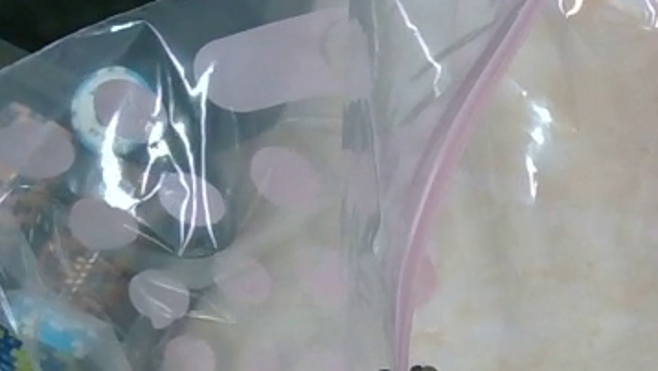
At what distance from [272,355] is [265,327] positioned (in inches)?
0.51

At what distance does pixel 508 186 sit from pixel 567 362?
0.303ft

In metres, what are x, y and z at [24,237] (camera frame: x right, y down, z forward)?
(-0.130, 0.024, 0.355)

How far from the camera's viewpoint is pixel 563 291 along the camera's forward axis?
0.37m

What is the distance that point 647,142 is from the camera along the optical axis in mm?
395

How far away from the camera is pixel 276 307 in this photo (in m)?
0.36

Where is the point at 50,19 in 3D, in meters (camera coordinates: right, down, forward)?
(-0.127, -0.075, 0.393)

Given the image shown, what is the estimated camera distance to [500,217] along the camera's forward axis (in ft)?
1.28

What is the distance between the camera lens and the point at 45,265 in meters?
0.35

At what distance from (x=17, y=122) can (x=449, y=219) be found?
20.2 cm

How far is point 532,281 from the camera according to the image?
377mm

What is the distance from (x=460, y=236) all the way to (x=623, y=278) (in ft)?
0.27

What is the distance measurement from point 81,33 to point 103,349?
0.14m

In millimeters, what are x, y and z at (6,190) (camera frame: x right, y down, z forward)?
(-138, 3, 358)

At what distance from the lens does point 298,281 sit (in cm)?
36.0

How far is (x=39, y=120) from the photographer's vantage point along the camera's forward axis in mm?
365

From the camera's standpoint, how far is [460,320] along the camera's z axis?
37.5 cm

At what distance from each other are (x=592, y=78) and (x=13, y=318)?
0.984 ft
